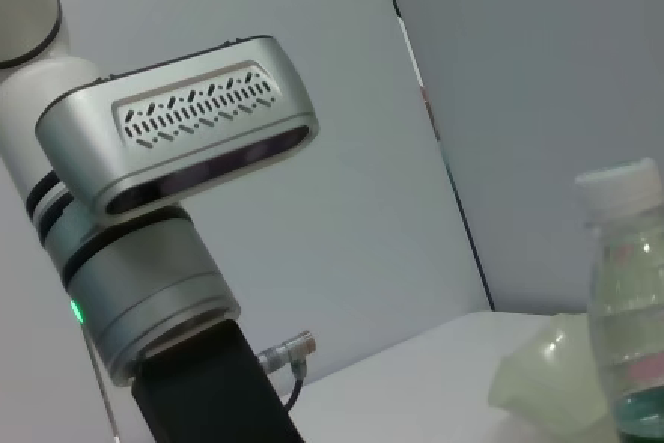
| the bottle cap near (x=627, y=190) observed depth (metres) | 0.349 |
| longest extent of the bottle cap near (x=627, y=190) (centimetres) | 3.1 |
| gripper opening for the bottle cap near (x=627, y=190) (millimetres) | 19 |
